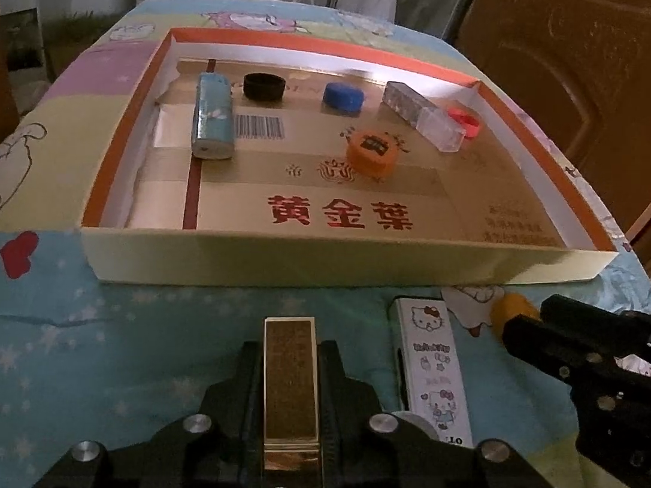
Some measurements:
Which of the orange cap seen at (374, 151) or the gold bar would a ball rolled straight from the camera at constant speed take longer to hit, if aimed at each in turn?
=> The orange cap
Does the orange cap seen at (374, 151) fail to be farther from the lens than the gold bar?
=> No
Does a band rising from the image's bottom edge touch the orange cap seen at (374, 151) before it touches the gold bar?
=> No
